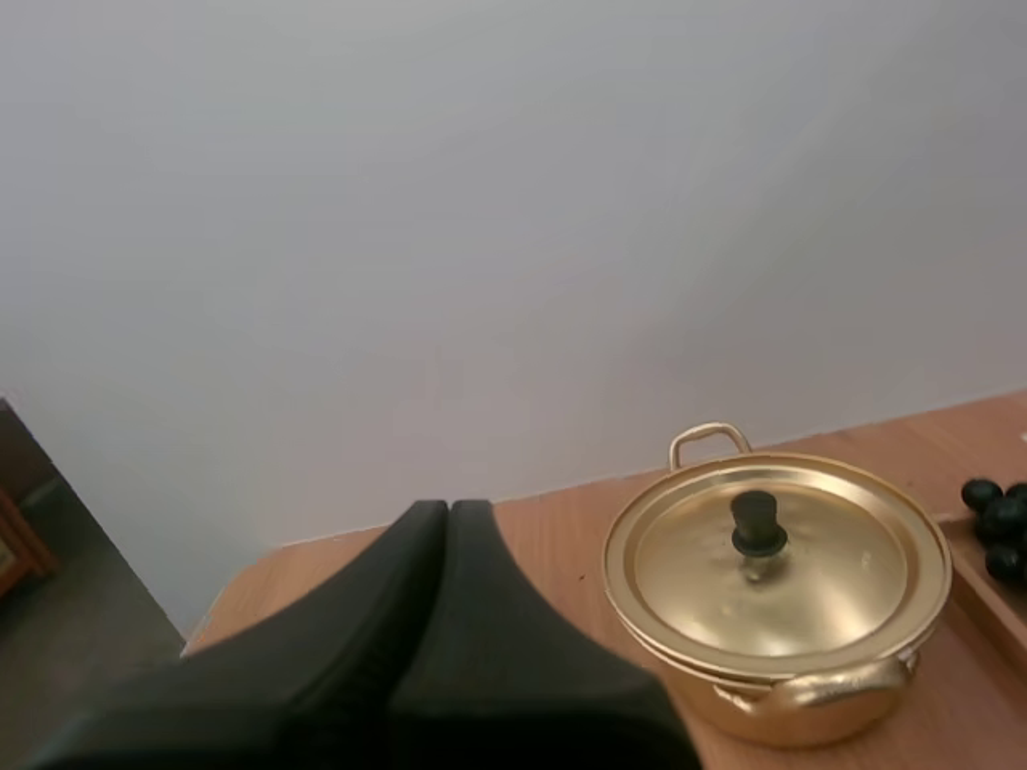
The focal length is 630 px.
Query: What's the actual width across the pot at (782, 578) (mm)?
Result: 165 millimeters
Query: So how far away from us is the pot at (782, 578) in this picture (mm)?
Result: 305 millimeters
